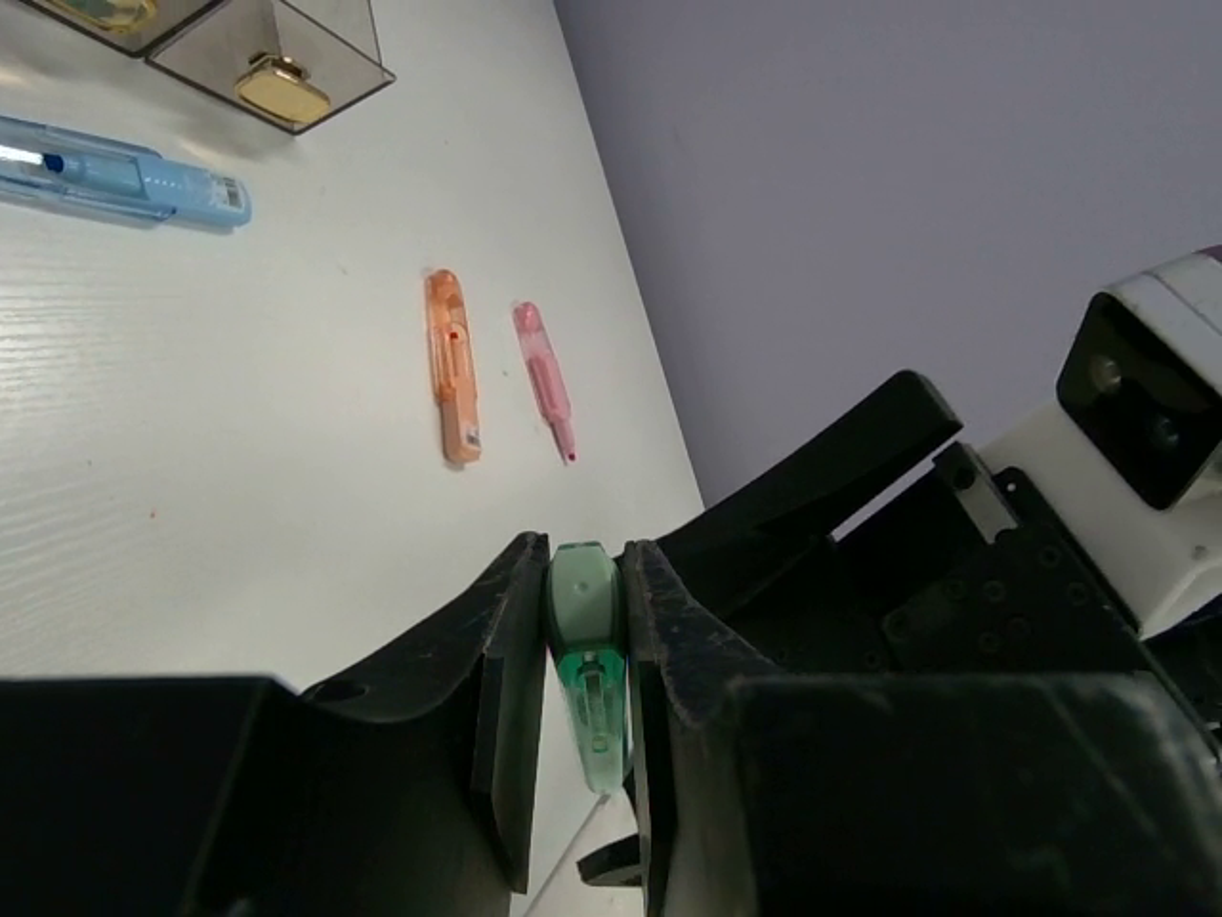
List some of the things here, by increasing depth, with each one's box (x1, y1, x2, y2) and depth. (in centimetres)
1. blue highlighter: [0, 117, 252, 229], 25.0 cm
2. clear plastic box: [149, 0, 395, 134], 31.8 cm
3. orange highlighter: [426, 269, 481, 464], 42.6 cm
4. pink highlighter: [514, 302, 577, 464], 52.7 cm

